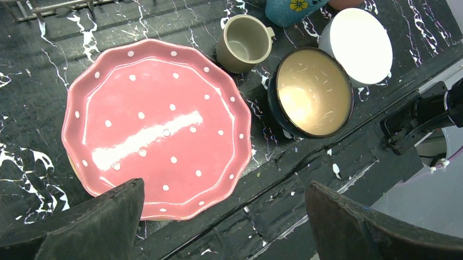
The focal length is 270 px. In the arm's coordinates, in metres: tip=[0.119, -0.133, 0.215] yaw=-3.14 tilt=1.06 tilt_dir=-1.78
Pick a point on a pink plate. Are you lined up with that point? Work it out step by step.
Pink plate: pixel (157, 119)
Where the gripper would land if lowered vertically: (175, 188)
Error right in the image ≈ -0.022 m
Error up in the image ≈ 0.075 m
Image right, in the arm's axes = (cos(yaw), sin(yaw)) = (cos(-3.14), sin(-3.14)) = (-1.000, -0.002)
Image up, in the arm's axes = (-sin(yaw), cos(yaw)) = (0.002, -1.000)
Move = error right × image right + error up × image up = -0.022 × (-1.000, -0.002) + 0.075 × (0.002, -1.000) = (0.022, -0.075) m
New position = tip + move = (0.119, -0.133) + (0.022, -0.075) = (0.141, -0.208) m
Distance to move = √(0.022² + (-0.075)²) = 0.078 m
Lined up (within 0.02 m)? 0.078 ≥ 0.02, so no
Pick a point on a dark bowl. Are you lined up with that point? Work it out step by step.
Dark bowl: pixel (309, 88)
Where the gripper would land if lowered vertically: (175, 188)
Error right in the image ≈ 0.198 m
Error up in the image ≈ 0.150 m
Image right, in the arm's axes = (cos(yaw), sin(yaw)) = (cos(-3.14), sin(-3.14)) = (-1.000, -0.002)
Image up, in the arm's axes = (-sin(yaw), cos(yaw)) = (0.002, -1.000)
Move = error right × image right + error up × image up = 0.198 × (-1.000, -0.002) + 0.150 × (0.002, -1.000) = (-0.198, -0.150) m
New position = tip + move = (0.119, -0.133) + (-0.198, -0.150) = (-0.079, -0.283) m
Distance to move = √((-0.198)² + (-0.150)²) = 0.248 m
Lined up (within 0.02 m)? 0.248 ≥ 0.02, so no
